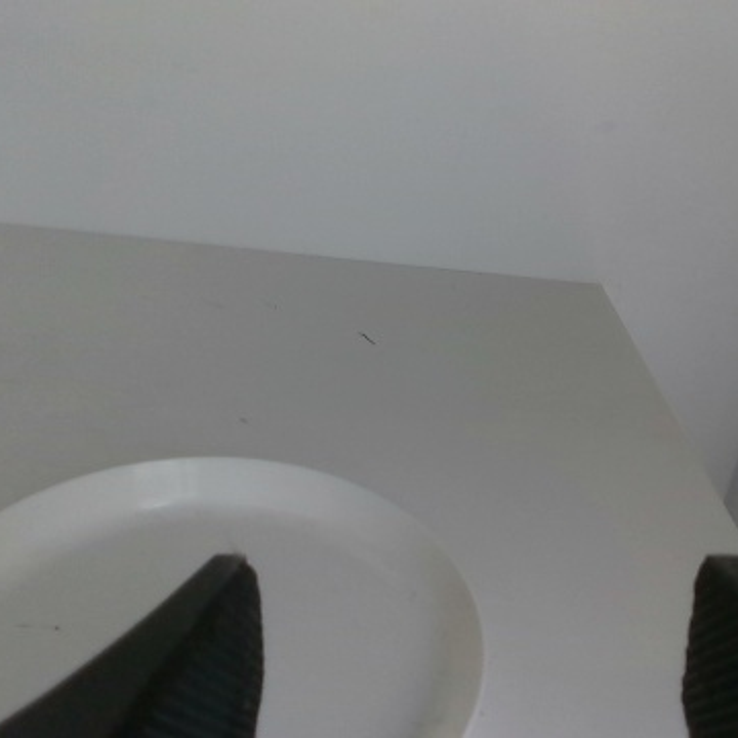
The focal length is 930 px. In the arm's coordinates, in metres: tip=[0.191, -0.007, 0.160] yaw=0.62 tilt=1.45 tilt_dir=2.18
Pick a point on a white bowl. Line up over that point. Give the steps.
White bowl: at (300, 605)
Going straight down, the gripper lands: below the image
Gap right in the image: about -0.035 m
Gap up in the image: about 0.173 m
Image right, in the arm's axes = (cos(yaw), sin(yaw)) = (cos(0.62), sin(0.62)) = (0.814, 0.581)
Image up, in the arm's axes = (-sin(yaw), cos(yaw)) = (-0.581, 0.814)
Move = gap right * image right + gap up * image up = -0.035 * (0.814, 0.581) + 0.173 * (-0.581, 0.814) = (-0.129, 0.120) m
Target = tip + move = (0.191, -0.007) + (-0.129, 0.120) = (0.062, 0.113) m
Length of the move = sqrt((-0.129)^2 + 0.120^2) = 0.176 m
Lined up already (within 0.02 m)? 0.176 >= 0.02, so no
